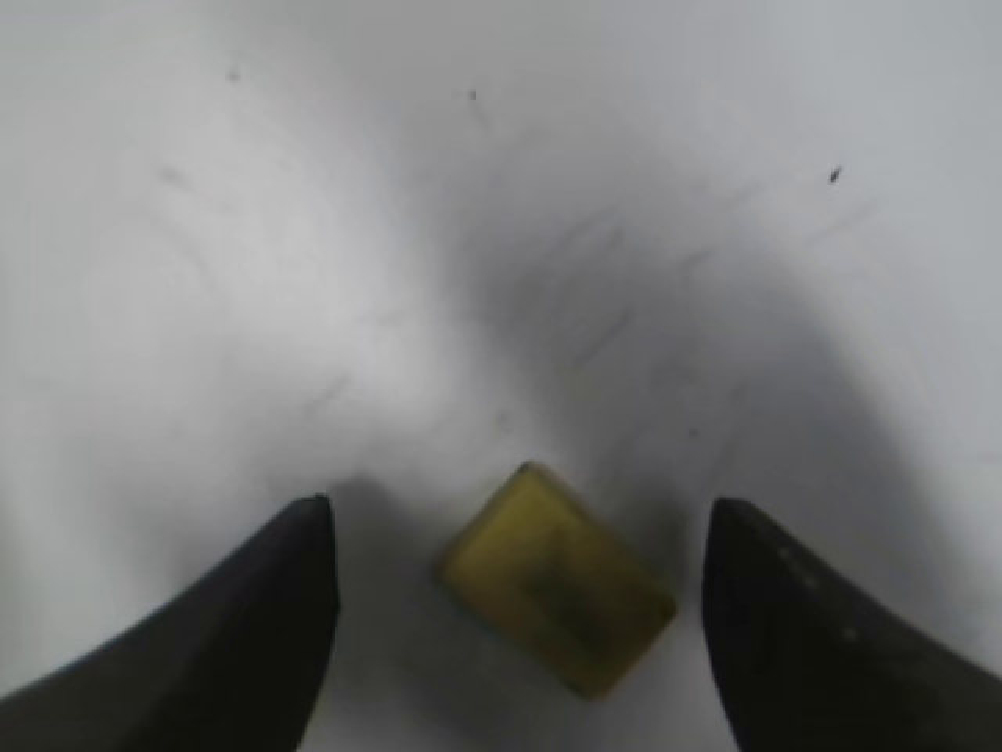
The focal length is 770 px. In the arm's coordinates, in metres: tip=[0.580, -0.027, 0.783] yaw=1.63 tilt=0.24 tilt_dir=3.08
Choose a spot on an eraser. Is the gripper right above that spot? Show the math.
Eraser: at (556, 580)
Going straight down, the gripper lands at: (519, 575)
Error right in the picture ≈ 0.006 m
Error up in the picture ≈ 0.000 m
Picture right, in the arm's axes = (cos(yaw), sin(yaw)) = (cos(1.63), sin(1.63)) = (-0.059, 0.998)
Picture up, in the arm's axes = (-sin(yaw), cos(yaw)) = (-0.998, -0.059)
Move = error right · picture right + error up · picture up = 0.006 · (-0.059, 0.998) + 0.000 · (-0.998, -0.059) = (0.000, 0.006) m
New position = tip + move = (0.580, -0.027) + (0.000, 0.006) = (0.580, -0.021) m
Distance to move = √(0.000² + 0.006²) = 0.006 m
Lined up (within 0.02 m)? 0.006 < 0.02, so yes
